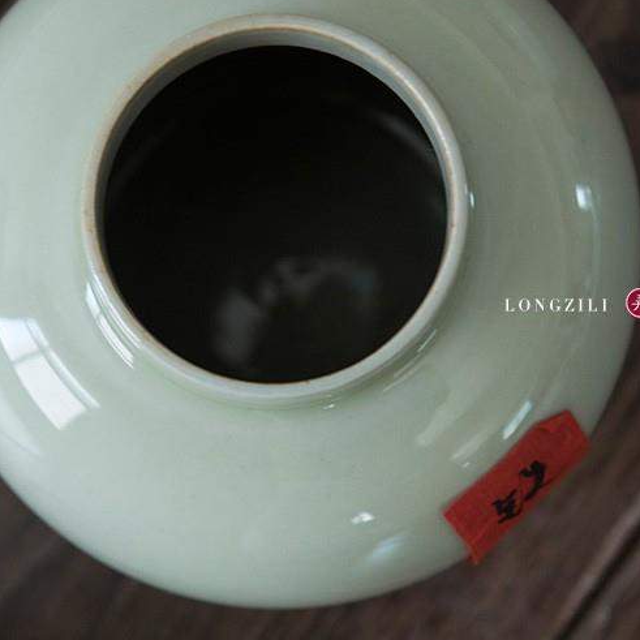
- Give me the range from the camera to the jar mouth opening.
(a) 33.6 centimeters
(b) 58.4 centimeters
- (a)
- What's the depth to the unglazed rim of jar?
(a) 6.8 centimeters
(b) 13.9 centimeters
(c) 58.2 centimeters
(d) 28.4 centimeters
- (d)
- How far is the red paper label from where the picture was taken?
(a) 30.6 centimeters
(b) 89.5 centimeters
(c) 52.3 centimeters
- (a)
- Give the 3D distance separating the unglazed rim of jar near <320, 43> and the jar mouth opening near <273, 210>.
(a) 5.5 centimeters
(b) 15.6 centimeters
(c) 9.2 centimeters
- (a)
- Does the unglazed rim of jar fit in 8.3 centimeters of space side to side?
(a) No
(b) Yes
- (b)
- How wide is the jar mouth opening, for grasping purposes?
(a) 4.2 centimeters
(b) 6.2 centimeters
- (b)
